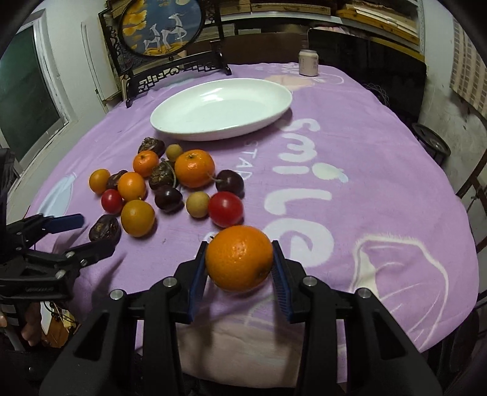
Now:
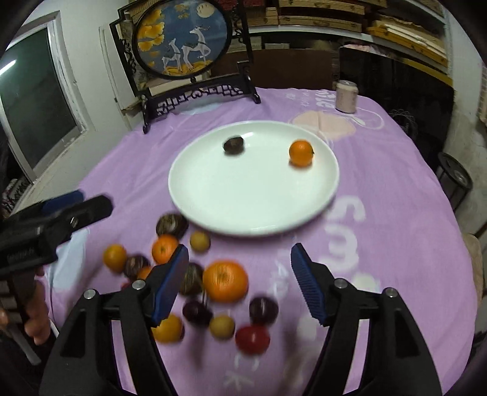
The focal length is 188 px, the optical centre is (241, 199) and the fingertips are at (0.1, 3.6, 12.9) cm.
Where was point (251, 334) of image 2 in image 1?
[222, 200]
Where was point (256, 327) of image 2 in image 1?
[225, 194]
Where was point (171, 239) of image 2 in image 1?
[150, 152]
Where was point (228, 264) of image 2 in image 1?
[196, 151]
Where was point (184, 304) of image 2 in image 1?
[156, 193]
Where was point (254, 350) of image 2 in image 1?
[229, 218]
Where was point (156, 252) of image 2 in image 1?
[136, 162]
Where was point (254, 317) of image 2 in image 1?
[222, 188]
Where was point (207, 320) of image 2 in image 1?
[180, 203]
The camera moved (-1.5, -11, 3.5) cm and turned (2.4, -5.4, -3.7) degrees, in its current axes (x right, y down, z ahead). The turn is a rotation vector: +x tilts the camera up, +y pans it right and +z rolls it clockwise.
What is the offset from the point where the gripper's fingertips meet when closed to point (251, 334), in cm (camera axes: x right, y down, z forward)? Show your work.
Match in image 1: (222, 200)
Lens distortion: too large to triangulate
Estimated depth ≈ 12.8 cm
Right of the camera ≈ 0.9 cm
Down from the camera ≈ 11.4 cm
Offset = (right, down, depth) - fingertips = (0.9, 11.4, 12.8) - (0.1, 3.6, 12.9) = (0.8, 7.8, -0.1) cm
Between the fingers? no
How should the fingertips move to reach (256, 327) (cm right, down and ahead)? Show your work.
Match in image 1: (225, 194)
Lens distortion: too large to triangulate
Estimated depth ≈ 13.6 cm
Right of the camera ≈ 1.3 cm
Down from the camera ≈ 11.2 cm
Offset = (right, down, depth) - fingertips = (1.3, 11.2, 13.6) - (0.1, 3.6, 12.9) = (1.2, 7.6, 0.7) cm
Between the fingers? no
